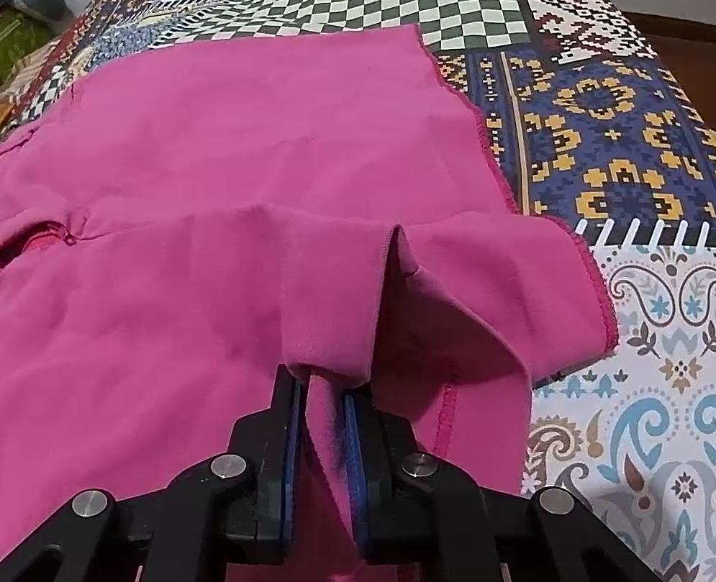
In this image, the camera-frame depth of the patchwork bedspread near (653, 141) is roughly 148 mm.
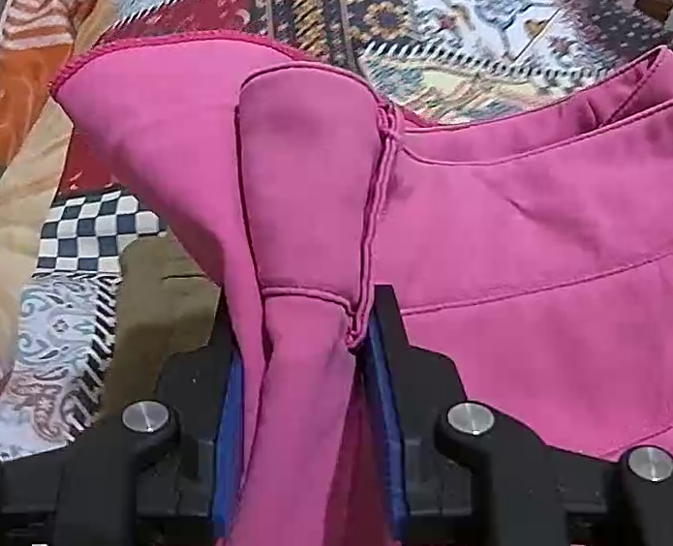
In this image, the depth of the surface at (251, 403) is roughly 102 mm.
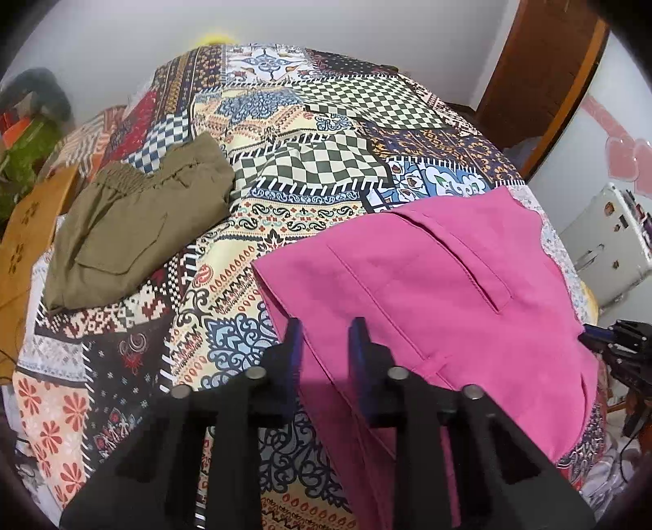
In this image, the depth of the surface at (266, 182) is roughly 203 mm.
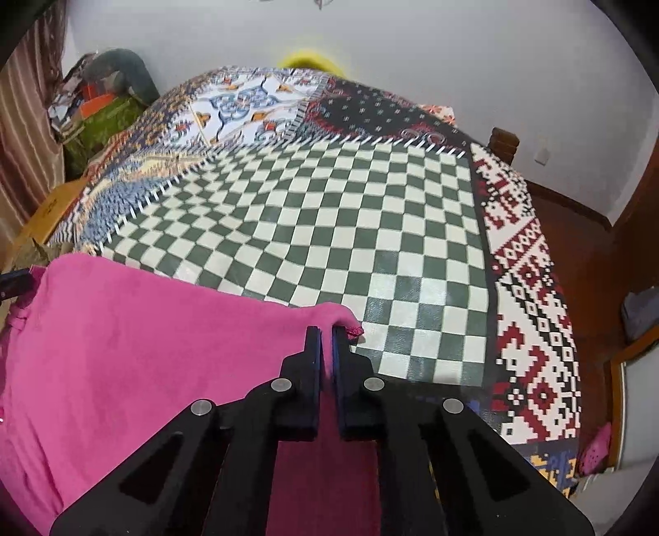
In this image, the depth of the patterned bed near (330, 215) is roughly 176 mm.
